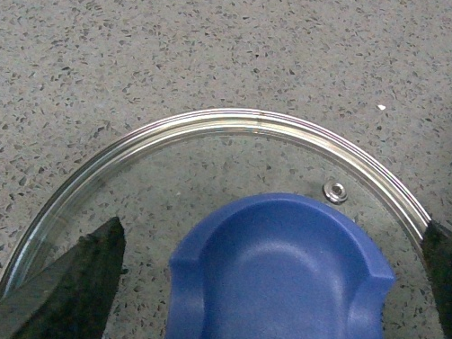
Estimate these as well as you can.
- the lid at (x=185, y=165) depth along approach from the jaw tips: 4.7 centimetres
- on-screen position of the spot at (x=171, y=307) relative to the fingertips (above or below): below
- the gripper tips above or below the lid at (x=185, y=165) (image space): below
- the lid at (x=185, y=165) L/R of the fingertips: left
